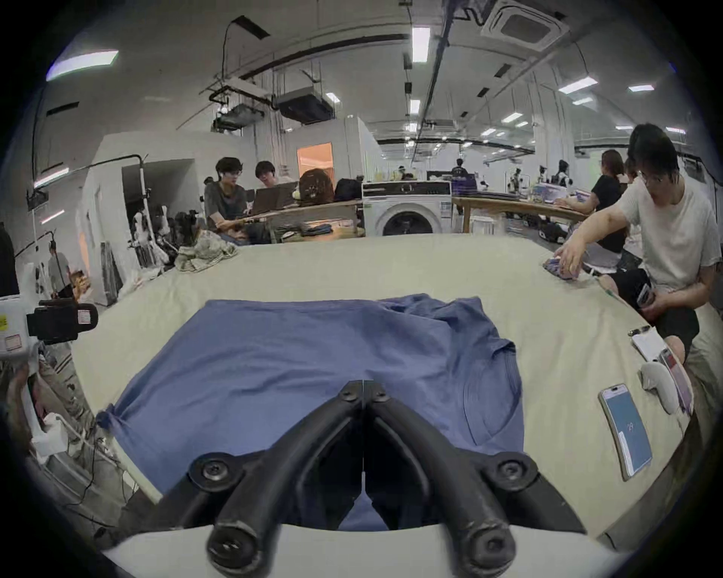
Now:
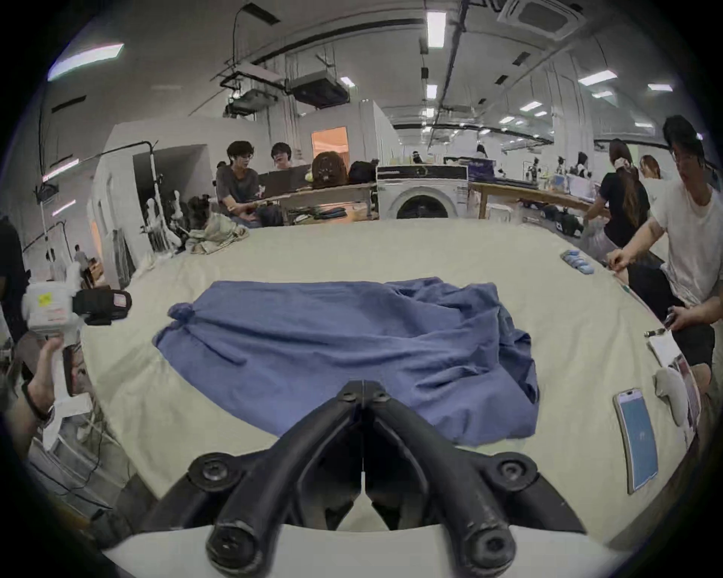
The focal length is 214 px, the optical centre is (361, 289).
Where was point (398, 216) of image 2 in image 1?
[384, 232]
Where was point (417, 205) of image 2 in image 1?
[402, 221]
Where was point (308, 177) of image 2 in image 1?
[296, 195]
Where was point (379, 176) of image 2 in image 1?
[364, 193]
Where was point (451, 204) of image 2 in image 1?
[435, 219]
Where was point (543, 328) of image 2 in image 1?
[527, 335]
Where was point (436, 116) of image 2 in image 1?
[419, 130]
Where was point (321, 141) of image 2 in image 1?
[306, 157]
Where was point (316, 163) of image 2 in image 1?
[303, 181]
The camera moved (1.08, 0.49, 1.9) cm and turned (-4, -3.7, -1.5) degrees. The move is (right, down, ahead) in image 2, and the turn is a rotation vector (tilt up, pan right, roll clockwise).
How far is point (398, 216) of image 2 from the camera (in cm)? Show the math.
In image 1: (384, 232)
Lens distortion: small
With the camera's turn undone = (384, 232) rotated by (4, 3.7, 1.5) degrees = (400, 216)
Disparity in x = 400 − 398 = 2 px, too small to triangulate
Depth by eye ≈ 135.9 cm
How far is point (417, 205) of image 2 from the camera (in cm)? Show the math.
In image 1: (402, 221)
Lens distortion: small
With the camera's turn undone = (402, 221) rotated by (4, 3.7, 1.5) degrees = (420, 204)
Disparity in x = 420 − 417 = 3 px, too small to triangulate
Depth by eye ≈ 129.2 cm
